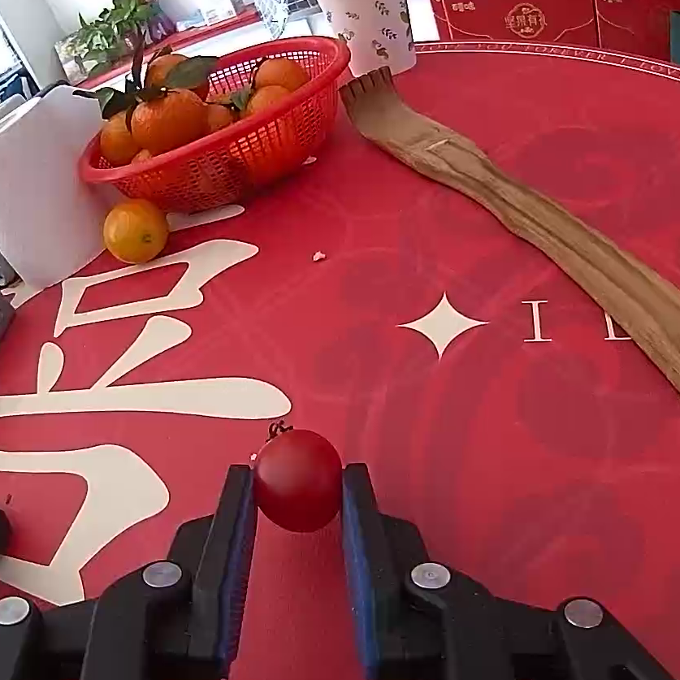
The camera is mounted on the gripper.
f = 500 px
Q1. To get the red cherry tomato at (295, 468) sharp after focusing on the paper towel roll, would the focus have to move closer in?
A1. yes

Q2. For which would a laser rangefinder at the camera measure a longer light flight time: the red cherry tomato at (295, 468) or the paper towel roll?
A2. the paper towel roll

Q3. Sliding the red cherry tomato at (295, 468) away from the orange at (132, 226)? Push it left or right, as the camera sees it?
A3. right

Q4. If the paper towel roll gets towed away from the middle of the image, which side goes first, right or left?
A4. left

Q5. If the robot grabbed at the view's centre and missed the orange at (132, 226), which way should the next attempt move, left or right?
A5. left

